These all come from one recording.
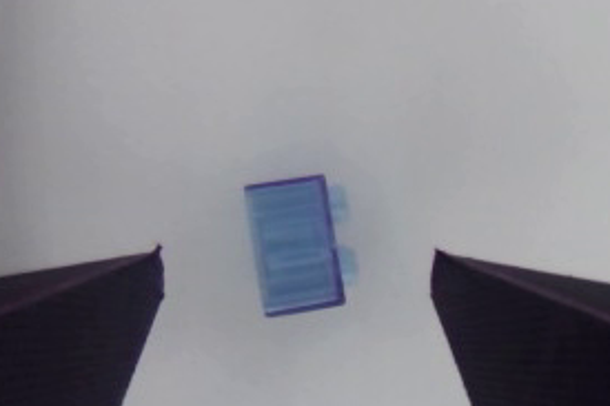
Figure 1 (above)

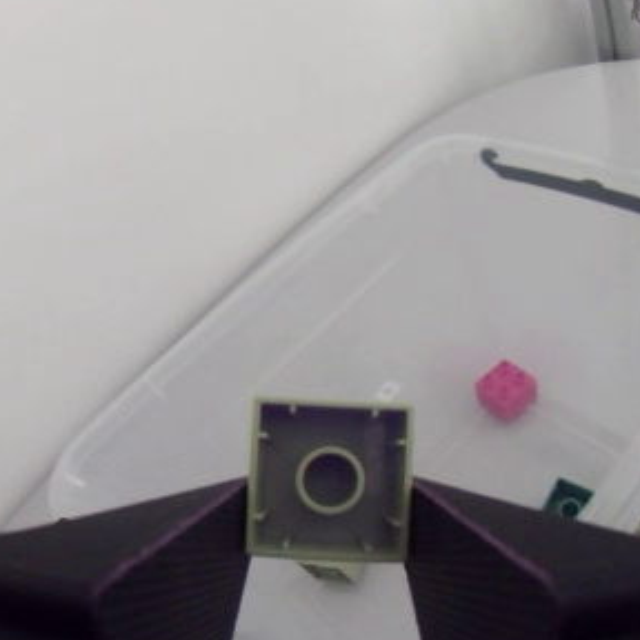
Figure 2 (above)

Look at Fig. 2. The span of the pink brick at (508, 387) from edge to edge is 0.038 metres.
